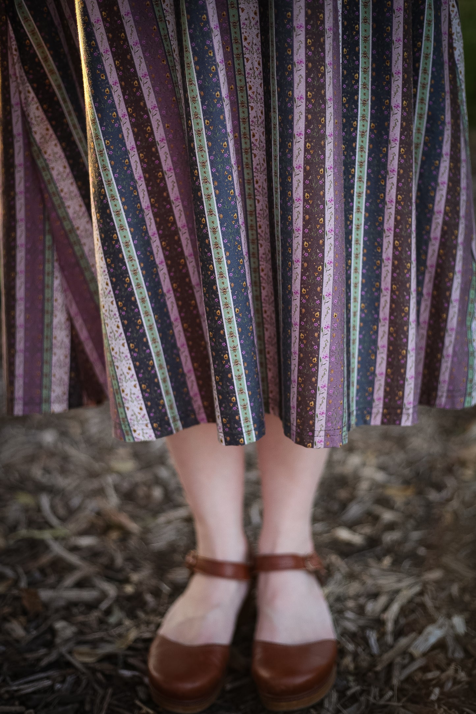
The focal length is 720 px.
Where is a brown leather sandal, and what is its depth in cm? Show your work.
Pixel: (293, 661)
Edge pixels: (291, 554), (293, 710)
Size in pixels = √((293 - 291)² + (710 - 554)²) = 156 px
Physical size ≈ 17.0 cm
Depth = focal length · physical size / size in pixels = 720 · 17.0 / 156 = 78.5 cm
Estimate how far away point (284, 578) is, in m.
0.850
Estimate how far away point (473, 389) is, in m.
0.765
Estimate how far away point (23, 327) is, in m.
0.817
